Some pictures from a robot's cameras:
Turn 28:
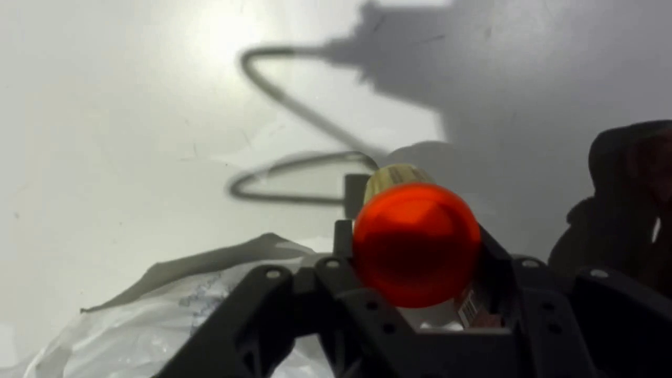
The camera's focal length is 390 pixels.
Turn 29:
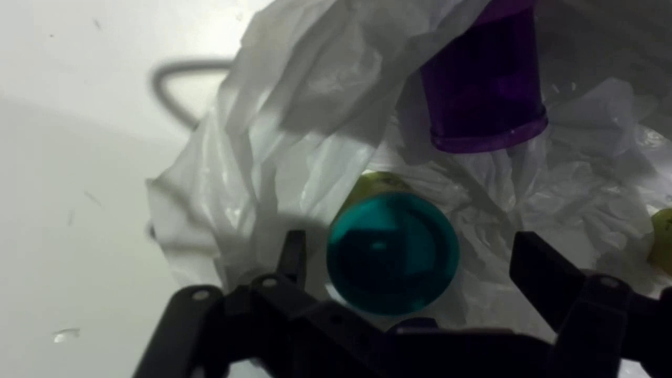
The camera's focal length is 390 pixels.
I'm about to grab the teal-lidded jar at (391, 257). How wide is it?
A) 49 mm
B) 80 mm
A

